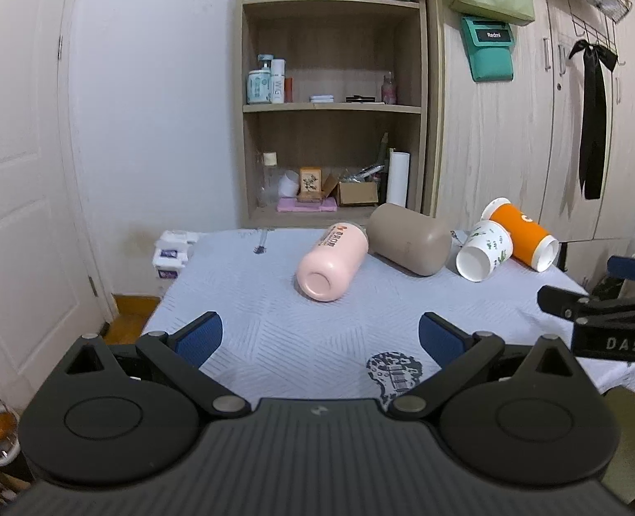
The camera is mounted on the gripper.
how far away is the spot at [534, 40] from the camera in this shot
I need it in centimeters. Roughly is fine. 52 cm
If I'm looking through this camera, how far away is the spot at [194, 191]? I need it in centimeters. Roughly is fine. 112 cm
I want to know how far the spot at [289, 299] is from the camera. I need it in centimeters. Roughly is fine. 34 cm
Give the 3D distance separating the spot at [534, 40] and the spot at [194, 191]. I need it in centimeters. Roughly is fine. 128 cm
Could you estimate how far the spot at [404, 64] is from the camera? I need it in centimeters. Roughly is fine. 75 cm
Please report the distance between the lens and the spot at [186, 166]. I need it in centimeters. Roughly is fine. 108 cm
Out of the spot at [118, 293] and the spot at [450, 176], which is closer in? The spot at [450, 176]
